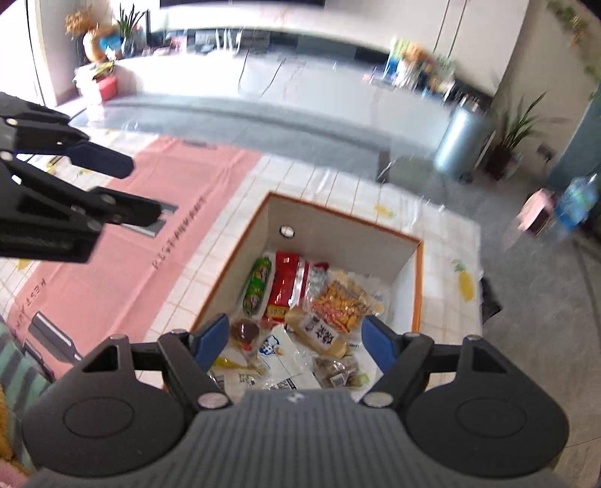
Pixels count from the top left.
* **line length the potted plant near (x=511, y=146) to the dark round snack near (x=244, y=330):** 1934 millimetres
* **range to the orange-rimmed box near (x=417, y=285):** 309 millimetres
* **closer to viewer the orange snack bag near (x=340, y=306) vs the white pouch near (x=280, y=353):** the white pouch
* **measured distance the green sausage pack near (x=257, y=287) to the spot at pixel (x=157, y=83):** 2048 millimetres
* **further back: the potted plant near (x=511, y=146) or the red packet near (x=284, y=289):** the potted plant
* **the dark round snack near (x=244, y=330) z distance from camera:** 343 millimetres
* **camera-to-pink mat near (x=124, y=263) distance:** 397 millimetres
